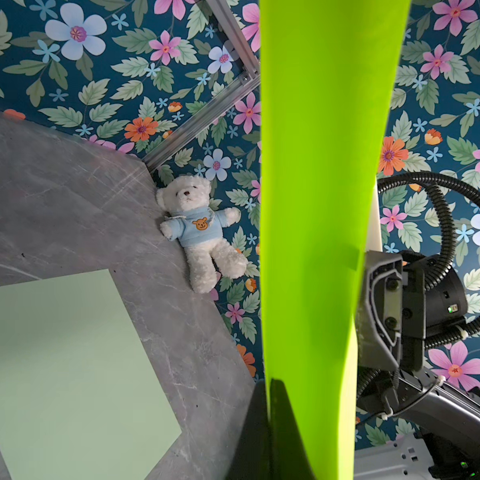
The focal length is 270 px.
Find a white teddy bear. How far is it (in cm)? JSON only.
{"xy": [194, 224], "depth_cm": 71.8}
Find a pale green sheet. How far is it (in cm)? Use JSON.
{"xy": [79, 412], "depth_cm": 35.3}
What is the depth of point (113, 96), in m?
0.578
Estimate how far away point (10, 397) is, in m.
0.301
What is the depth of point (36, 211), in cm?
43.4
